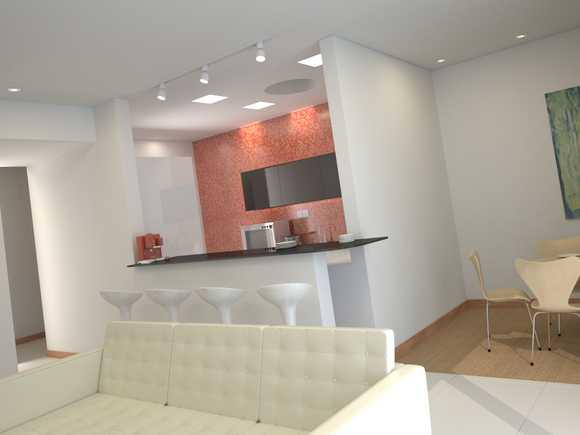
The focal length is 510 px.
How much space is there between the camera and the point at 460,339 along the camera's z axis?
5.38 m

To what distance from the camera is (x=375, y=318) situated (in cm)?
482

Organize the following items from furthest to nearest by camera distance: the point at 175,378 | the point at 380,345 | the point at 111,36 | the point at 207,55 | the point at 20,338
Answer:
the point at 20,338, the point at 207,55, the point at 111,36, the point at 175,378, the point at 380,345

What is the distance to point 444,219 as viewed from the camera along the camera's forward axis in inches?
255

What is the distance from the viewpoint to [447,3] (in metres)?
4.38

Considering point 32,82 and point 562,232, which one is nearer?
point 32,82

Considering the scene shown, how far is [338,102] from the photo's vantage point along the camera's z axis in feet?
15.8

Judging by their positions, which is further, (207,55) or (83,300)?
(83,300)

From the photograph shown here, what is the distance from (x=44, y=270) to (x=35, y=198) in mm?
1042

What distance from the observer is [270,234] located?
8.08 meters

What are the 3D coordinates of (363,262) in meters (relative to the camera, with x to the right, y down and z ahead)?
(0.69, 0.42, 4.81)

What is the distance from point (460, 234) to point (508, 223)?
629 millimetres

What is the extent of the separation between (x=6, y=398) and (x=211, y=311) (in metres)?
2.19

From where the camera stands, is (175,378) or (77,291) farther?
(77,291)

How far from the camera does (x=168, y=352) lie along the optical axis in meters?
3.37

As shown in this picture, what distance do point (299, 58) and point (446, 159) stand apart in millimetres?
2589

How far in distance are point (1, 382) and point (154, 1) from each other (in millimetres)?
2750

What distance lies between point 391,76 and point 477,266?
234cm

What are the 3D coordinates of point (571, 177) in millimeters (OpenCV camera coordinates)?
(3270, -466, 5860)

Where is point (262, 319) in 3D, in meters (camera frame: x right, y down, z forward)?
(-0.25, 0.96, 4.81)

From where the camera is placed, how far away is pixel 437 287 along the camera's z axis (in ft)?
19.8

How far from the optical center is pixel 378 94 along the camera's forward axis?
5.41m

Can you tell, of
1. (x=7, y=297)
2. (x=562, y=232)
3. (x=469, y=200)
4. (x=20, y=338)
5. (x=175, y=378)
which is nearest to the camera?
(x=175, y=378)
